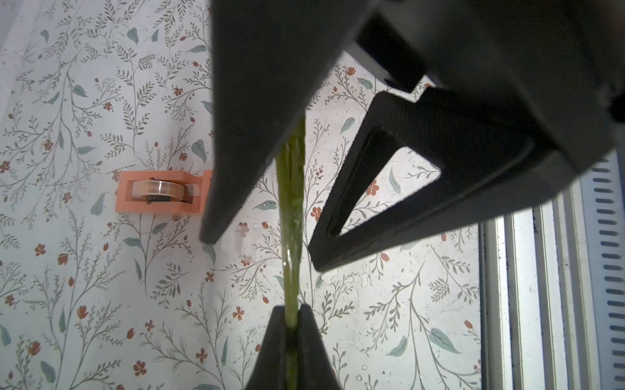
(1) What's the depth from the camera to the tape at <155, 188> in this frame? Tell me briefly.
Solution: Roughly 23.1 cm.
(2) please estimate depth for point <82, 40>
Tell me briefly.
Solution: Looks like 35.7 cm.
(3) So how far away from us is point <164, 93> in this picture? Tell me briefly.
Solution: Roughly 32.3 cm.
